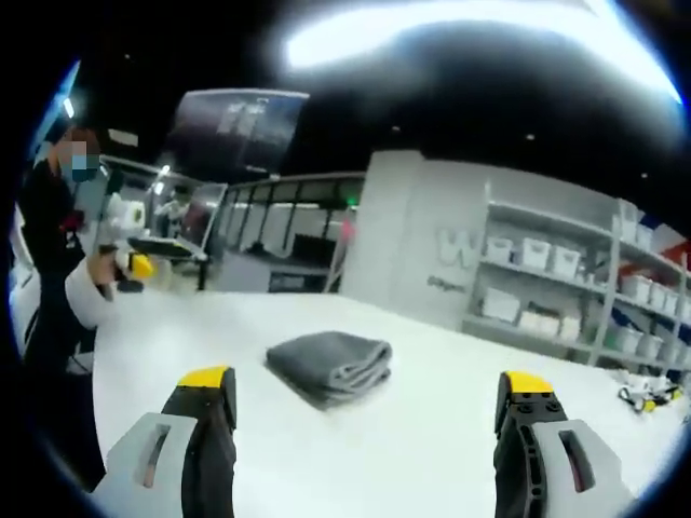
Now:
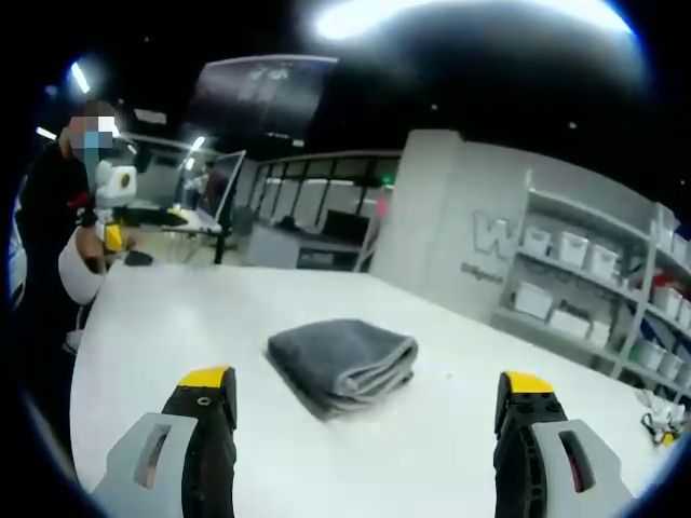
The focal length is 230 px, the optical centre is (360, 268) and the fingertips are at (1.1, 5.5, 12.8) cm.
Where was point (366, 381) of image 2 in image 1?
[352, 376]
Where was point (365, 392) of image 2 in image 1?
[352, 385]
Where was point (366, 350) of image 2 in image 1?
[349, 352]
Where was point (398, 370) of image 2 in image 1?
[377, 368]
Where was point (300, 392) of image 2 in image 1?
[299, 390]
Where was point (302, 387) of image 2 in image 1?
[301, 386]
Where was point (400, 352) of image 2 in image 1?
[377, 353]
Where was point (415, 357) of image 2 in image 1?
[390, 357]
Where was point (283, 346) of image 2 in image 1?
[280, 355]
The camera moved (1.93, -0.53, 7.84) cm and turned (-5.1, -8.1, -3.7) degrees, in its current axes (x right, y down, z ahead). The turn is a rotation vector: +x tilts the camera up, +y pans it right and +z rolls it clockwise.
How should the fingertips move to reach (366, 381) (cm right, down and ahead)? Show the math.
In image 1: (352, 376)
Lens distortion: small
With the camera's turn undone = (352, 376) rotated by (5.1, 8.1, 3.7) degrees = (378, 353)
Shift in y = 353 - 381 = -28 px
Pixels from centre = 353 - 268 = 85 px
Depth = (focal length · move down - pixels from centre · move ahead) / shift = (230 · (-0.53) - 85 · 7.84) / (-28) = (-121.9 - 666.4) / (-28) = -788.3 / (-28) = 28.2 cm
Right of the camera ≈ 0.8 cm
Down from the camera ≈ 15.2 cm
From the fingertips = (right, down, depth) - fingertips = (0.8, 15.2, 28.2) - (1.1, 5.5, 12.8) = (-0.3, 9.7, 15.4) cm
Would closing now pinch that exact spot? no
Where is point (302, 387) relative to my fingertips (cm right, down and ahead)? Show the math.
In image 1: (301, 386)
Lens distortion: large, but it mostly cancels out here
With the camera's turn undone = (301, 386) rotated by (5.1, 8.1, 3.7) degrees = (330, 356)
Shift in y = 356 - 387 = -31 px
Pixels from centre = 356 - 268 = 88 px
Depth = (focal length · move down - pixels from centre · move ahead) / shift = (230 · (-0.53) - 88 · 7.84) / (-31) = (-121.9 - 689.92) / (-31) = -811.82 / (-31) = 26.2 cm
Right of the camera ≈ -7.5 cm
Down from the camera ≈ 15.5 cm
From the fingertips = (right, down, depth) - fingertips = (-7.5, 15.5, 26.2) - (1.1, 5.5, 12.8) = (-8.6, 10.0, 13.4) cm
Would closing now pinch that exact spot? no
